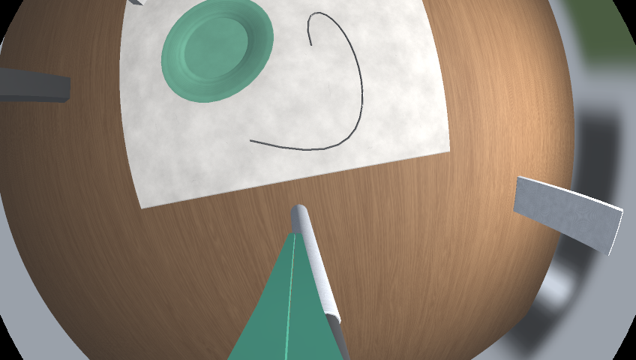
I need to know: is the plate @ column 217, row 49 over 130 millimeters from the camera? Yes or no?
yes
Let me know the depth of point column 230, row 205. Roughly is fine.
1068 millimeters
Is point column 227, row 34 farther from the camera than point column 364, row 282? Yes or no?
no
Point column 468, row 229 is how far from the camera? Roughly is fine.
1377 millimeters
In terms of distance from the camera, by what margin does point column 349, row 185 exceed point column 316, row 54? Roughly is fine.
827 millimeters
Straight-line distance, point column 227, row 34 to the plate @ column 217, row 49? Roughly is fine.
33 millimeters
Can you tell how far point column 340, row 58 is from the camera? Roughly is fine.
322 millimeters
